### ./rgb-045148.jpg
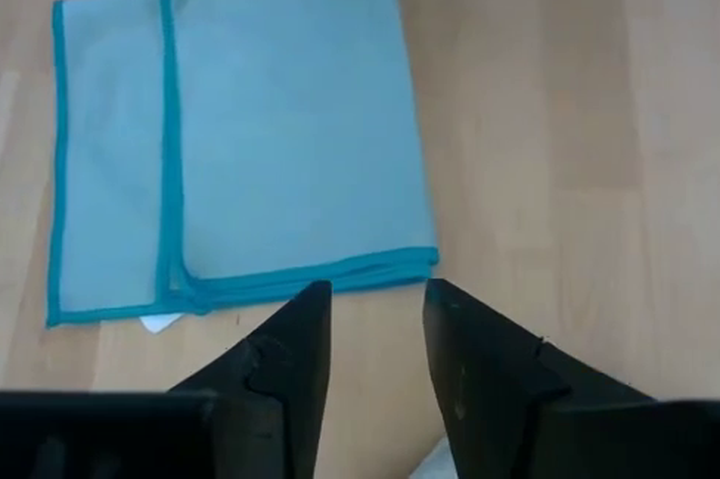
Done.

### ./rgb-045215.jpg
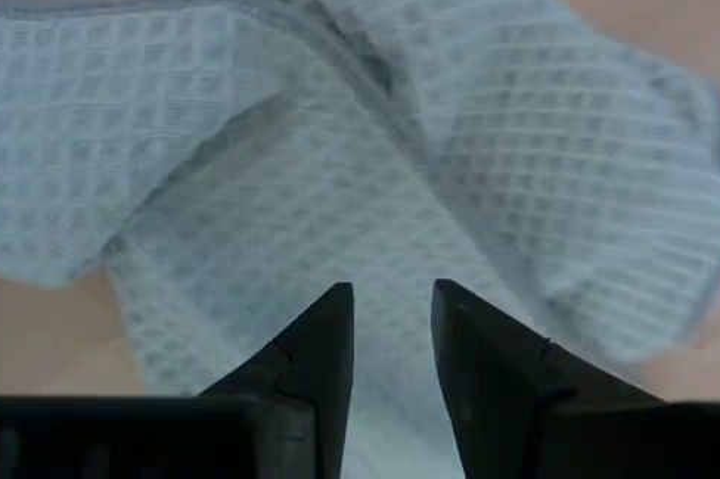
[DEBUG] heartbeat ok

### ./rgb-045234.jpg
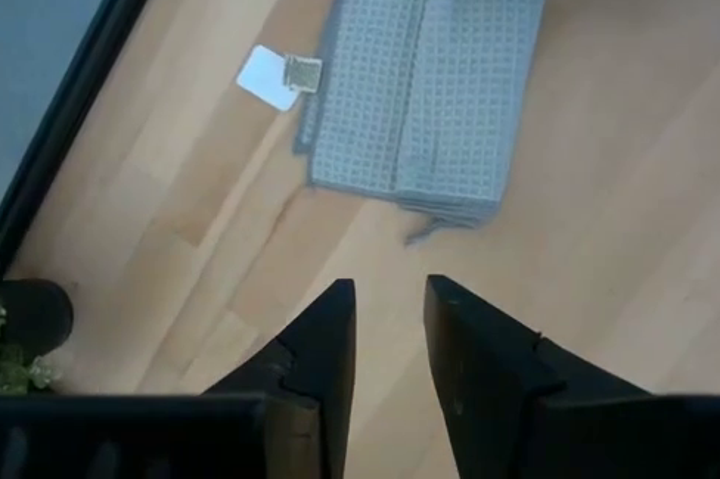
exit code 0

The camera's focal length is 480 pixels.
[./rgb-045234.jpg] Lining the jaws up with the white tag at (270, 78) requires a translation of 6.2 cm to the left and 3.2 cm up.
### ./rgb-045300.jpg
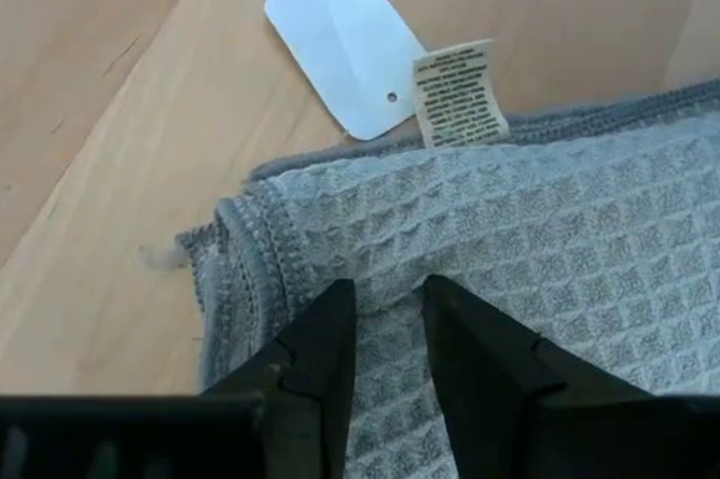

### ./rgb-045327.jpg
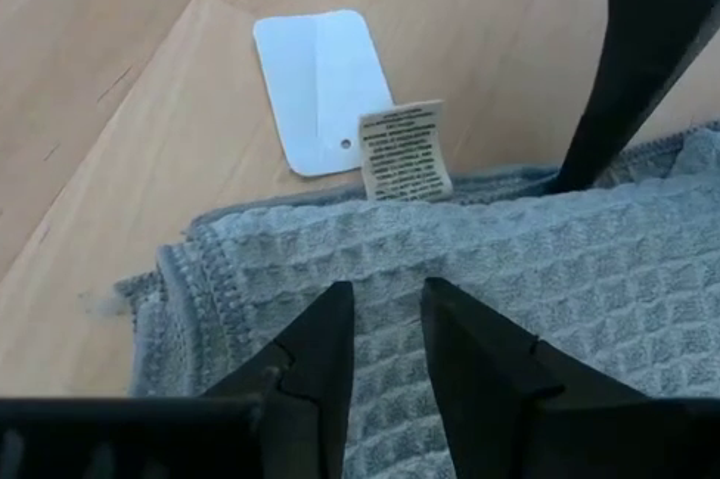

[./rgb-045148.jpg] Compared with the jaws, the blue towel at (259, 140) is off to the left.
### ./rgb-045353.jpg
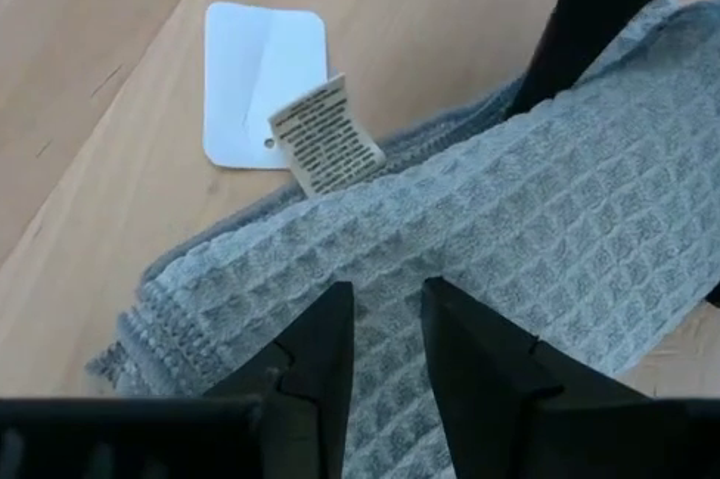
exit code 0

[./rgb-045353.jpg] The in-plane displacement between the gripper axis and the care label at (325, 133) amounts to 1.4 cm to the left and 3.1 cm up.
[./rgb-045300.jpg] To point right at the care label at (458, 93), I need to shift 2.5 cm to the right and 4.2 cm up.
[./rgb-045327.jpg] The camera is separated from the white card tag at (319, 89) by 14.2 cm.
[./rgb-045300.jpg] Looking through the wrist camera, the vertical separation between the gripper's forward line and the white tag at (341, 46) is 5.5 cm up.
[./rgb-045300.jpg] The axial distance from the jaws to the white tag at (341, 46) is 5.2 cm.
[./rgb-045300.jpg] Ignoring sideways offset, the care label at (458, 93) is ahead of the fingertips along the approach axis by 4.7 cm.
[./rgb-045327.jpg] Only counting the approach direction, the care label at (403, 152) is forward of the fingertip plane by 4.2 cm.
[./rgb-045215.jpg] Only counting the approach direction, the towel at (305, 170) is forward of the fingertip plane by 3.1 cm.
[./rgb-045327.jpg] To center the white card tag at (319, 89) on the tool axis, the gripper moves 1.6 cm to the left and 4.3 cm up.
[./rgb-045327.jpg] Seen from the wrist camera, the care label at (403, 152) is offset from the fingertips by 0.9 cm to the right.
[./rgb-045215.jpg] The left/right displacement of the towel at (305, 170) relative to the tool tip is 1.9 cm to the left.
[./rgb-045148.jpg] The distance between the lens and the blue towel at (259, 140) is 27.5 cm.
